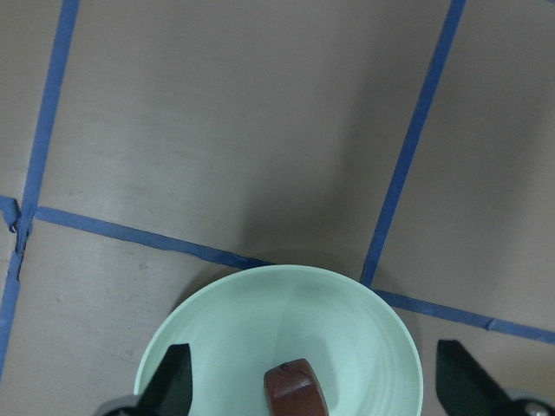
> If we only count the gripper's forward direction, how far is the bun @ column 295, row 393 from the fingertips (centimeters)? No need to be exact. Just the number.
9
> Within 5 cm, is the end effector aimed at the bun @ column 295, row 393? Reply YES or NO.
NO.
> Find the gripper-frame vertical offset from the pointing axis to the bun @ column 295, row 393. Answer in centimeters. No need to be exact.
down by 7
